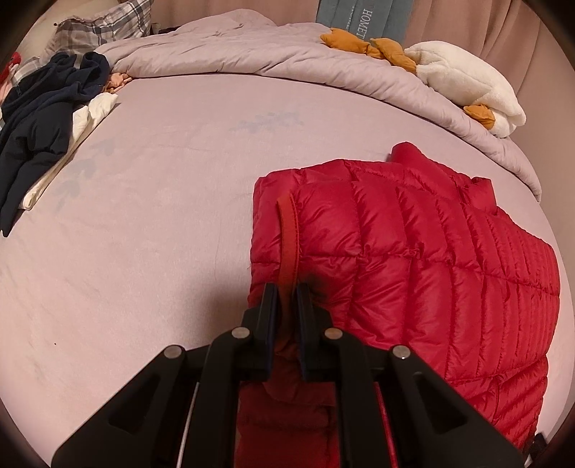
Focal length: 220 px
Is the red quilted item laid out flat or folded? Folded
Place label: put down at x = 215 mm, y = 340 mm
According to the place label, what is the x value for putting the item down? 215 mm
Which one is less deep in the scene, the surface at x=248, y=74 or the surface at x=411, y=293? the surface at x=411, y=293
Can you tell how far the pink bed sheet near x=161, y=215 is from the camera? 7.1 in
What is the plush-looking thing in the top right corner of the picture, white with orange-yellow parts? A stuffed toy
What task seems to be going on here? The gripper is folding a red padded garment on a bed.
